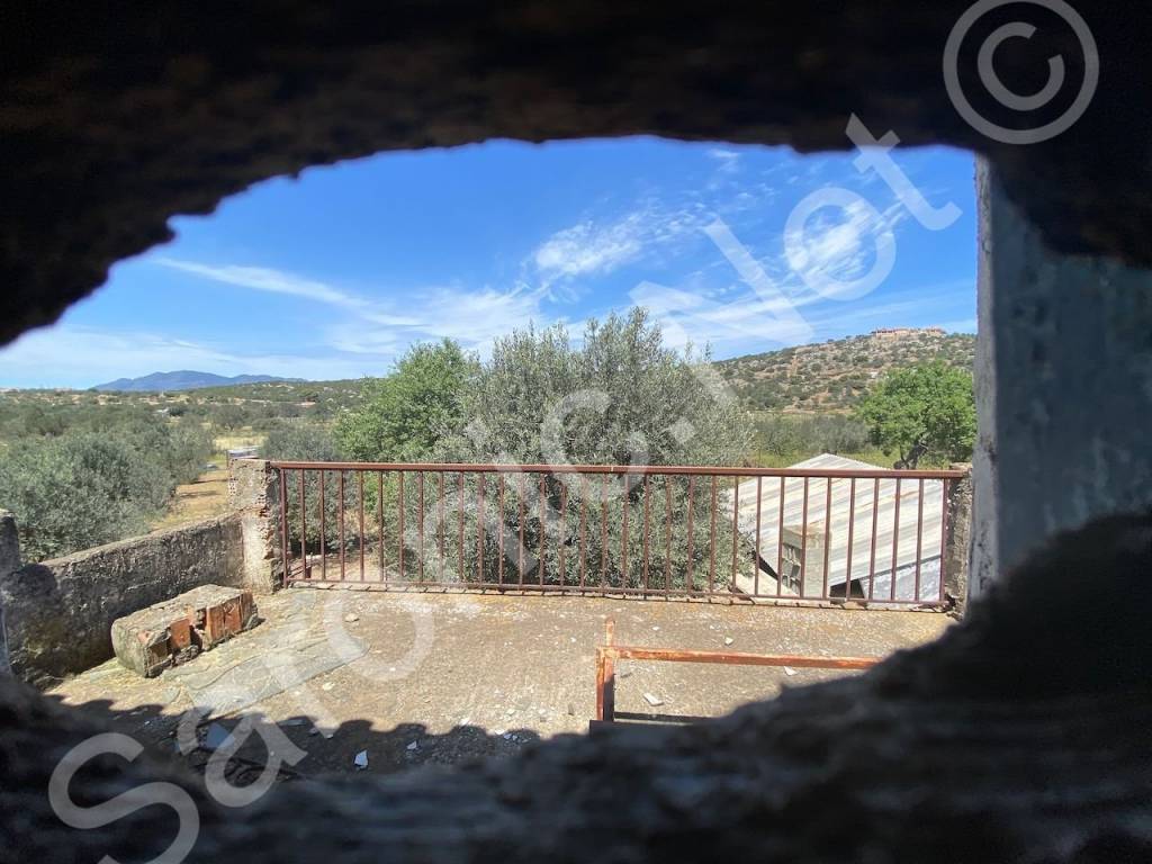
Input: Find the depth of the broken concrete block near (181, 628).
Output: 2.72 m
Input: Report the depth value at the rusty metal railing near (618, 531).
Output: 4.82 m
Input: how long is the rusty metal railing near (618, 531) actually, not in the image
Output: 4.97 m
Input: Report the point-to-point distance between the broken concrete block near (181, 628) and the rusty metal railing near (618, 531).
Output: 2.93 m
